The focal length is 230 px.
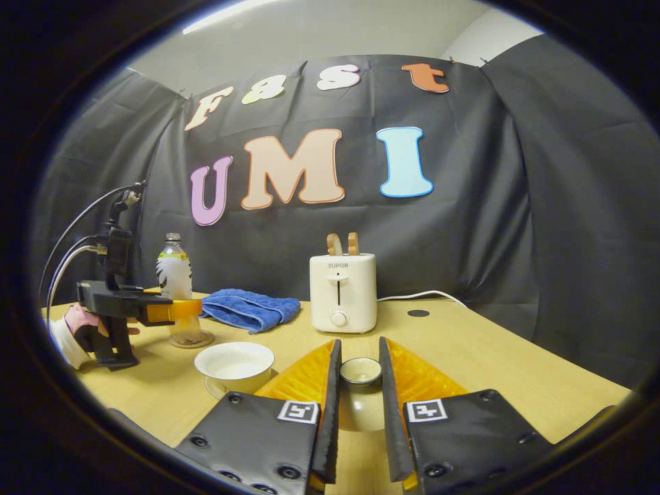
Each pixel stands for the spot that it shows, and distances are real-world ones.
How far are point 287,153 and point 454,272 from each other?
783 millimetres

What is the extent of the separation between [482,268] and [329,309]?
0.546 metres

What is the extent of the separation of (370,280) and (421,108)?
0.803m

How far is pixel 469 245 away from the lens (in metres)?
0.630

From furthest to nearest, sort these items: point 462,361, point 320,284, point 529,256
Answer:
point 529,256, point 320,284, point 462,361

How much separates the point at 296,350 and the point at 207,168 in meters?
0.973

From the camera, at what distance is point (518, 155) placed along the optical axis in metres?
0.512

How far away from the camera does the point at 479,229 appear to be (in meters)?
0.609

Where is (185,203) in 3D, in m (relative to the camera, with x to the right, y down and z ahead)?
(-0.726, -0.246, 0.903)

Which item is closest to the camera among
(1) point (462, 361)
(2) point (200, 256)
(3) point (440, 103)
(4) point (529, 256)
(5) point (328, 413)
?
(5) point (328, 413)

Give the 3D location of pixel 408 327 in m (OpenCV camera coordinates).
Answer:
(0.170, 0.203, 0.438)

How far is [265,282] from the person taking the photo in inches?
31.97

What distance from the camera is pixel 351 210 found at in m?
0.739

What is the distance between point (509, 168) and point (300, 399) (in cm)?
88.5

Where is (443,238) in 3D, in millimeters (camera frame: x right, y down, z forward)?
(366, -36, 646)

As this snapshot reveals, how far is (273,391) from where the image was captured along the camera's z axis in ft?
0.264

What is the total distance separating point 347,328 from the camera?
0.419 meters

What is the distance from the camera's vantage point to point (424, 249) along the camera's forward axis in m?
0.664

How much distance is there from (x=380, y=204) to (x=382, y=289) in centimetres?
32.4

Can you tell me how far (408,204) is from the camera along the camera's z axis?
0.695 meters

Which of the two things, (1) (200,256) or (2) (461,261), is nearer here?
(2) (461,261)

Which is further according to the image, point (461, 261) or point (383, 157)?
point (383, 157)

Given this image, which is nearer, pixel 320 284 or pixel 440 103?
pixel 320 284
